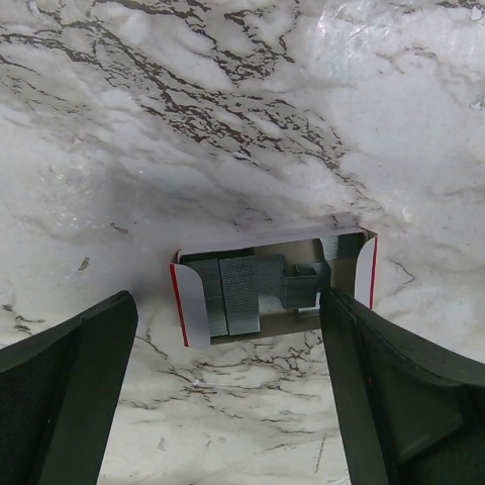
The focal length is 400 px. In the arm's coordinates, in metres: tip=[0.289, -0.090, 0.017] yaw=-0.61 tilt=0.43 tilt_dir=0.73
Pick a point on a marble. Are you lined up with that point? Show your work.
Marble: pixel (99, 135)
Going straight down, the gripper lands at: (227, 296)
Offset right in the picture ≈ -0.038 m
Offset up in the picture ≈ 0.060 m
Picture right, in the arm's axes = (cos(yaw), sin(yaw)) = (cos(-0.61), sin(-0.61)) = (0.820, -0.573)
Picture up, in the arm's axes = (-sin(yaw), cos(yaw)) = (0.573, 0.820)
Move = offset right * picture right + offset up * picture up = -0.038 * (0.820, -0.573) + 0.060 * (0.573, 0.820) = (0.003, 0.071) m
Goal = tip + move = (0.289, -0.090) + (0.003, 0.071) = (0.292, -0.019) m
Distance to move = sqrt(0.003^2 + 0.071^2) = 0.071 m
Lined up (within 0.02 m)? 0.071 >= 0.02, so no
